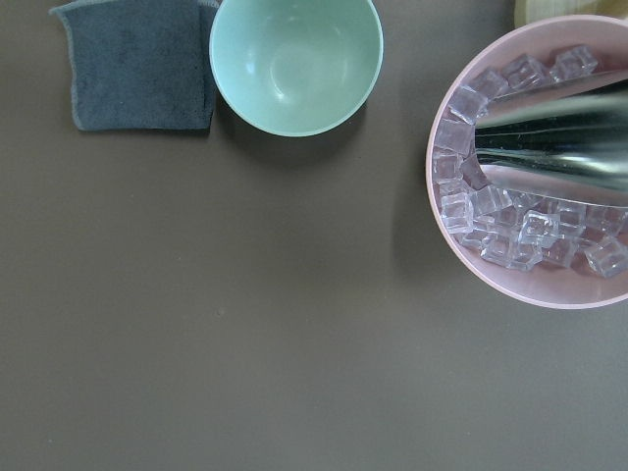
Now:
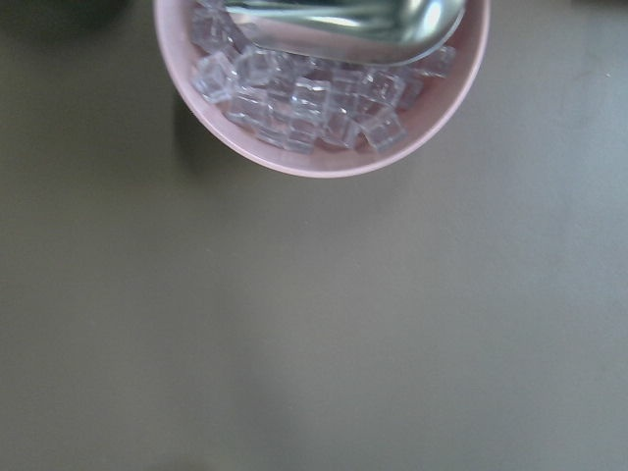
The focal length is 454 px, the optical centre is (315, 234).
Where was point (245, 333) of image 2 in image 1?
[445, 422]
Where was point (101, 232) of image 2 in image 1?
[323, 327]
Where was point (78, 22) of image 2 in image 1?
[315, 151]
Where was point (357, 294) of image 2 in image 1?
[553, 392]
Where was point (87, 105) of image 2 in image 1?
[318, 220]
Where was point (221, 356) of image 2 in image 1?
[422, 442]
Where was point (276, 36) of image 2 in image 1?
[517, 181]
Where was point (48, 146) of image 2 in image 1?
[284, 254]
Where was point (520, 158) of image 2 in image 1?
out of view
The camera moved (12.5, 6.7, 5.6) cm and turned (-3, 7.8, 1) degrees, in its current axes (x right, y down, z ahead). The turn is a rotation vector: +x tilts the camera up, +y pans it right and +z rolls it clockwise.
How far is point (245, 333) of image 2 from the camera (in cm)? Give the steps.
Same point in image 1: (445, 422)
Lens distortion: small
With the camera's turn undone = (445, 422) rotated by (3, -7.8, -1) degrees = (381, 388)
Shift in x = 381 - 245 = 136 px
Pixels from centre = 381 - 315 = 66 px
Depth = (focal length * move right - pixels from centre * move ahead) / shift = (454 * 12.5 - 66 * 5.6) / 136 = (5675 - 369.6) / 136 = 5305.4 / 136 = 39.0 cm
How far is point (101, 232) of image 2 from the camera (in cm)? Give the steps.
Same point in image 1: (323, 327)
Lens distortion: small
With the camera's turn undone = (323, 327) rotated by (3, -7.8, -1) degrees = (263, 303)
Shift in x = 263 - 101 = 162 px
Pixels from centre = 263 - 315 = -52 px
Depth = (focal length * move right - pixels from centre * move ahead) / shift = (454 * 12.5 - (-52) * 5.6) / 162 = (5675 - (-291.2)) / 162 = 5966.2 / 162 = 36.8 cm
